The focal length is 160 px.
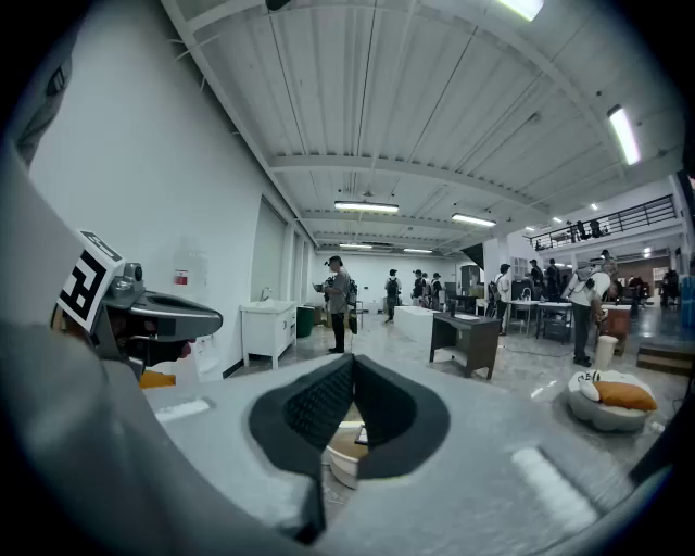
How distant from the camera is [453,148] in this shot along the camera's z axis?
1.634 m

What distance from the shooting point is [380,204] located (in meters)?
2.829

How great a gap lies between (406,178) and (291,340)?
130.58 inches

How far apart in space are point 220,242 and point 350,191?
235.1 centimetres

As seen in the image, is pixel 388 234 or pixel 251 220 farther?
pixel 388 234

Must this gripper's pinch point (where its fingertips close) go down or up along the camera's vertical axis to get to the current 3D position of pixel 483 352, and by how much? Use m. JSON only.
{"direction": "down", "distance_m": 0.847}

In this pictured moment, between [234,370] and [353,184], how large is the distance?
3.332 m

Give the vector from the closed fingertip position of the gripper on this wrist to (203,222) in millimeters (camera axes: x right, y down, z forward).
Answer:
(-1386, -534, 1087)

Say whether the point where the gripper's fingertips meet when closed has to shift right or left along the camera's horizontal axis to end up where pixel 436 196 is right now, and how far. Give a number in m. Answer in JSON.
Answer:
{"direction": "right", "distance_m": 1.644}

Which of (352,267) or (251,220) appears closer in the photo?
(251,220)

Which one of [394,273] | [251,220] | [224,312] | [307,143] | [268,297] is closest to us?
[224,312]

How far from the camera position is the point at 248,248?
2024 mm

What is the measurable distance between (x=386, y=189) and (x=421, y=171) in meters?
0.862

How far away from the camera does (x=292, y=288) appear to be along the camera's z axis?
4.481m

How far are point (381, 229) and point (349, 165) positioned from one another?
2.762m

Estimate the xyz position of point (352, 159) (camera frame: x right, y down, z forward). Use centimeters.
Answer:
(0.2, -158.1, 200.6)

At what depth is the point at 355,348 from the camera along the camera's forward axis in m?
2.833

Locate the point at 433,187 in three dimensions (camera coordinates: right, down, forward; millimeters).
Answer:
(1469, -1552, 2591)

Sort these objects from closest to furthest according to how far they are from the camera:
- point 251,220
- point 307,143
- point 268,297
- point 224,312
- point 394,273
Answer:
1. point 224,312
2. point 307,143
3. point 251,220
4. point 268,297
5. point 394,273

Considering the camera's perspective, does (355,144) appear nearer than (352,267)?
Yes

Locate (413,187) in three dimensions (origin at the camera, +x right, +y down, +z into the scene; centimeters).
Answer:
(110.0, -155.5, 267.5)

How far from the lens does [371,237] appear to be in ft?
16.084

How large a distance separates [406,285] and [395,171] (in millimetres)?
3703

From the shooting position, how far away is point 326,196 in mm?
3119

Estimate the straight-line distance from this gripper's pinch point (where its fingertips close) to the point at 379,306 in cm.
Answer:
513.0

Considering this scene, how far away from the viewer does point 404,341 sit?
3185 millimetres

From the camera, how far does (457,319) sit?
69.03 inches
